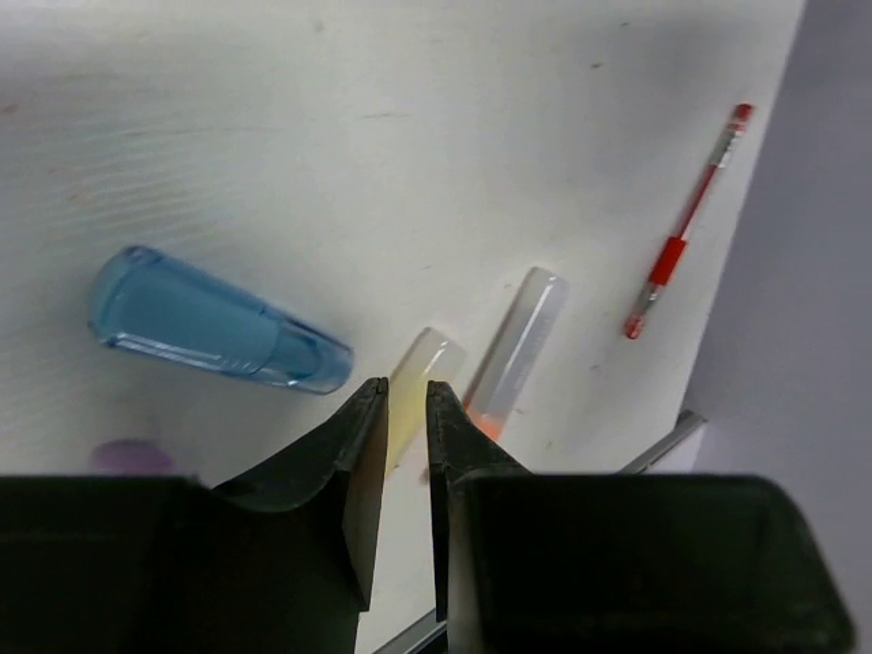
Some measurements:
How wide does the blue highlighter located at 218,319 measure?
I'd say 2.6 cm.
how big is the blue highlighter located at 218,319 lengthwise
Around 8.5 cm long.
Give the depth of the red pen located at 683,232 relative to the camera.
Depth: 32.2 cm.
How far away does the blue highlighter located at 218,319 sit from the point where this was shot?
15.1 cm or so.
